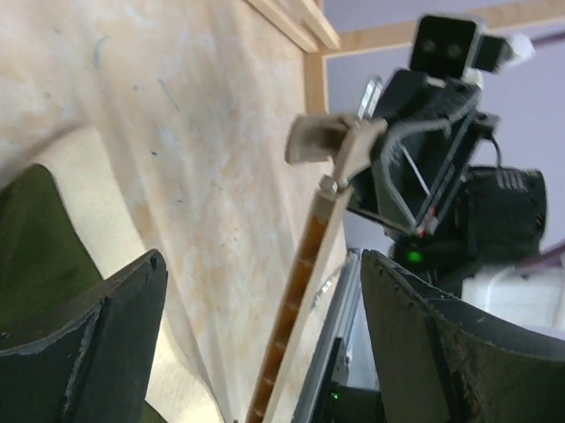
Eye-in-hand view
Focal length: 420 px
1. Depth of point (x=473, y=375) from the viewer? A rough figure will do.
3 inches
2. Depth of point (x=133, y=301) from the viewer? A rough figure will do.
4 inches
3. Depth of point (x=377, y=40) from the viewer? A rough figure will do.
19 inches
